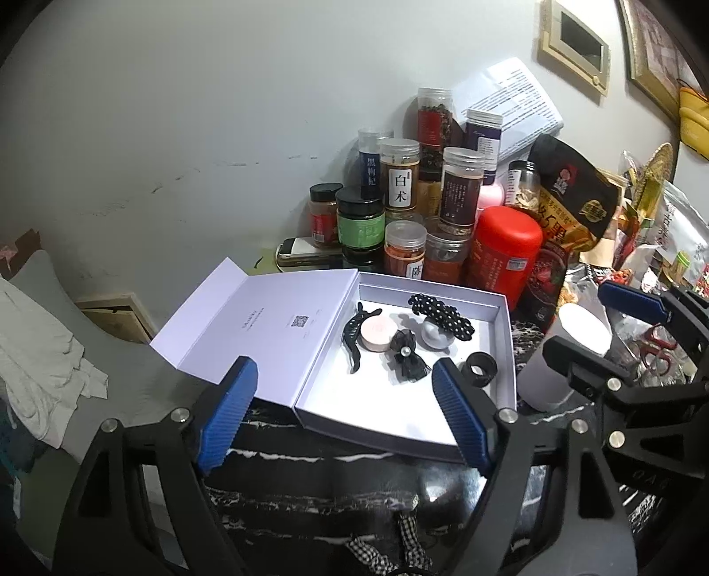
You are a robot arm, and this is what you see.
- more distant: the surface at (434, 124) or the surface at (289, 439): The surface at (434, 124).
- camera-to-surface at (432, 340) distance: 33.7cm.
- camera-to-surface at (453, 65) distance: 33.2cm.
- the surface at (343, 400) range from camera: 30.5cm.
- Euclidean the surface at (289, 439)–the surface at (443, 331): 22.9cm.
- depth gap the surface at (192, 167) vs the surface at (443, 331): 11.2cm.
- d(the surface at (343, 400), the surface at (192, 167)): 49.1cm.
- the surface at (434, 124) ↔ the surface at (432, 340) distance: 32.8cm.
